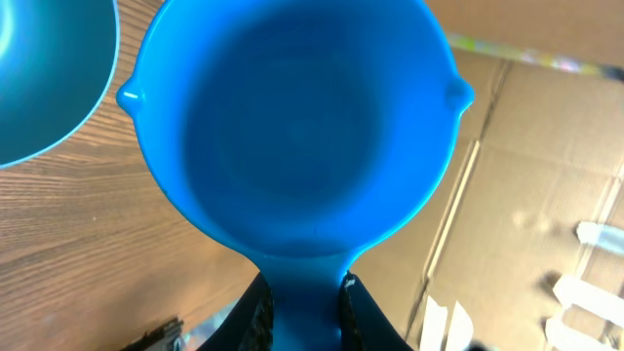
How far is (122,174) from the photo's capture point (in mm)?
380

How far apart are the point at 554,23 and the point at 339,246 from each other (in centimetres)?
75.2

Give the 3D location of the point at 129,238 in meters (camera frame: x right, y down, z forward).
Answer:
(-0.247, 0.083, 0.422)

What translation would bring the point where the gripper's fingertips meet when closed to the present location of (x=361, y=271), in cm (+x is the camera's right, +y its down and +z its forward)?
(13.5, 23.1, 78.4)

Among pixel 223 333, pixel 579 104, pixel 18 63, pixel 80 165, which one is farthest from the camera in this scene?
pixel 579 104

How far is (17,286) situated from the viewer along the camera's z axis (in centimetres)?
30.9

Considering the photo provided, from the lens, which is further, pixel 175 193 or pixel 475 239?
pixel 475 239

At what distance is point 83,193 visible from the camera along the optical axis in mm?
341

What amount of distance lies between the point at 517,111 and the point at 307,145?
819 millimetres

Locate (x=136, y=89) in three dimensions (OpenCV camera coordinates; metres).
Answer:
(-0.045, -0.022, 0.080)

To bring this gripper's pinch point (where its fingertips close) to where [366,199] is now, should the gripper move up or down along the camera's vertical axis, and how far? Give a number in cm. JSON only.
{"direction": "up", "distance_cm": 2.6}

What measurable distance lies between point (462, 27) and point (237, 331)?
855 millimetres

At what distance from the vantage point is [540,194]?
2.418ft

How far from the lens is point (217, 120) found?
111mm

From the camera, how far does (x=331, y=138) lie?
0.379 feet

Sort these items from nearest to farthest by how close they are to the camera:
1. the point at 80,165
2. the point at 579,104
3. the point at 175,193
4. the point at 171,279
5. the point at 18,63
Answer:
the point at 175,193 → the point at 18,63 → the point at 80,165 → the point at 171,279 → the point at 579,104

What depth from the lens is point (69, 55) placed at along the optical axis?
0.220 m

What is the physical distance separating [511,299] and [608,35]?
58.8cm

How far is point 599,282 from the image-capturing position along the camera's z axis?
0.699m

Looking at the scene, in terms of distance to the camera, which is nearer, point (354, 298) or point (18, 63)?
point (354, 298)

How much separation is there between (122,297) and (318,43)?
48.1 centimetres

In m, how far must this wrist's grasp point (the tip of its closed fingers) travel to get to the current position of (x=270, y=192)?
0.036

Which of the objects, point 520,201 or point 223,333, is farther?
point 520,201

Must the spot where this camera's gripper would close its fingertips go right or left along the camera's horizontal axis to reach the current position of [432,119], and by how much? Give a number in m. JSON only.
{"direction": "right", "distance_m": 0.036}

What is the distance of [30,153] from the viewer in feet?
0.635

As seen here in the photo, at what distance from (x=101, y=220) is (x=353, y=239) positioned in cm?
39.0

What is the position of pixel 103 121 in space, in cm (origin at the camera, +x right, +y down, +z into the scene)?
(-22.5, -5.9, 33.7)
